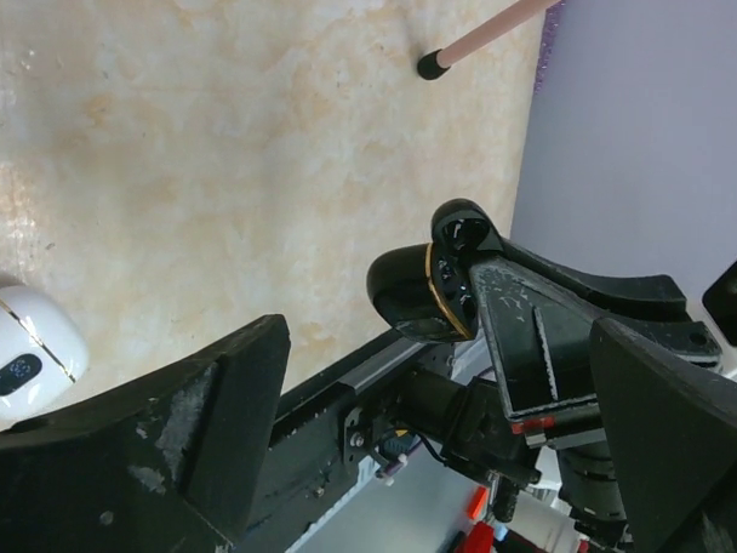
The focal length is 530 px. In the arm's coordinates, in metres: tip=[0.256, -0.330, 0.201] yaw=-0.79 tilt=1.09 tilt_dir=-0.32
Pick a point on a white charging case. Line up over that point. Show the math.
White charging case: at (6, 349)
Going straight down, the gripper lands at: (79, 214)
Gap right in the picture ~ -0.049 m
Gap up in the picture ~ -0.036 m
Picture right, in the arm's axes = (cos(yaw), sin(yaw)) = (cos(-0.79), sin(-0.79)) = (0.704, -0.710)
Picture up, in the arm's axes = (-sin(yaw), cos(yaw)) = (0.710, 0.704)
Move = gap right * picture right + gap up * picture up = -0.049 * (0.704, -0.710) + (-0.036) * (0.710, 0.704) = (-0.060, 0.009) m
New position = tip + move = (0.256, -0.330) + (-0.060, 0.009) = (0.196, -0.321) m
Distance to move = sqrt((-0.060)**2 + 0.009**2) = 0.061 m
Lined up already (within 0.02 m)? 0.061 >= 0.02, so no
